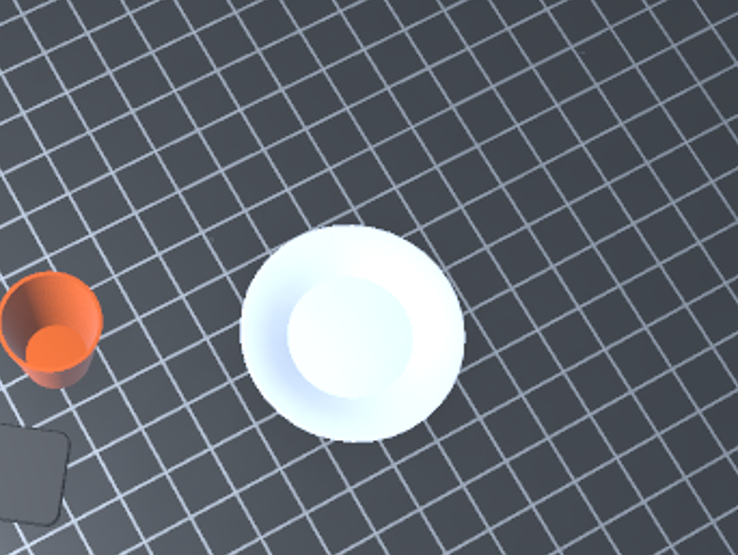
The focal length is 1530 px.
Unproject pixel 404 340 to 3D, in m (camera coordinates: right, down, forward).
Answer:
(0.028, 0.050, 1.227)

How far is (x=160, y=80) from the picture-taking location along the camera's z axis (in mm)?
1273

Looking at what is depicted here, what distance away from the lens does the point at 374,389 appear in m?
1.211

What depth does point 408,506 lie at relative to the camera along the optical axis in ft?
3.901

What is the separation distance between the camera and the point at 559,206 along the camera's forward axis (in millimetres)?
1288

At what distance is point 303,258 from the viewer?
122.7 centimetres

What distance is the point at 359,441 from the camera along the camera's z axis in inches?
46.47

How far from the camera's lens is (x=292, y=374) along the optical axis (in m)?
1.202

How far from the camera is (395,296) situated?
1238mm

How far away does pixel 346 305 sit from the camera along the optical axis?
1.230 meters
